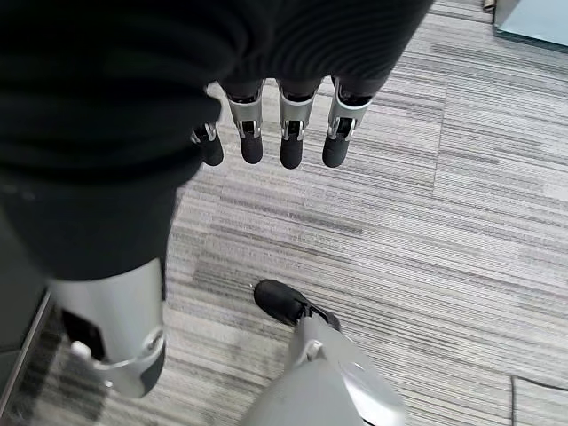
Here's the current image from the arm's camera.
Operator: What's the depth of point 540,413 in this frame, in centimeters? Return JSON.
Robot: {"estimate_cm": 48.9}
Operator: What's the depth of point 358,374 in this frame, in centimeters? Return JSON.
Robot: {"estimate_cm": 26.6}
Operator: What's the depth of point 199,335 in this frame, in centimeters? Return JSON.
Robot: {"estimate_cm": 58.1}
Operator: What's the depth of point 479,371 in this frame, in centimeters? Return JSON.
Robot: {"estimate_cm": 51.9}
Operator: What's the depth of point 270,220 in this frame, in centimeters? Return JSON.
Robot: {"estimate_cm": 62.8}
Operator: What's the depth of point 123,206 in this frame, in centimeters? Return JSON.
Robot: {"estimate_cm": 5.7}
